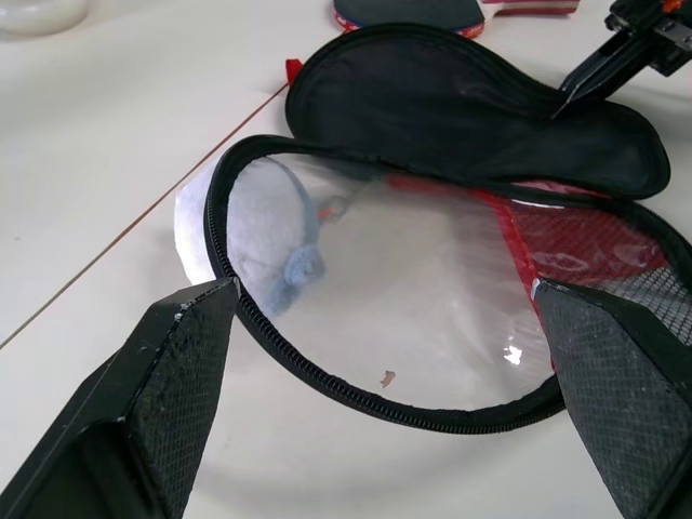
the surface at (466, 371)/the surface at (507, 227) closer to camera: surface at (466, 371)
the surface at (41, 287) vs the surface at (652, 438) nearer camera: surface at (652, 438)
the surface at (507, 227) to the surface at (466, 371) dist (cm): 9.5
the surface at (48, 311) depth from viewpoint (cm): 22.1
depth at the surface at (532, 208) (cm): 26.1
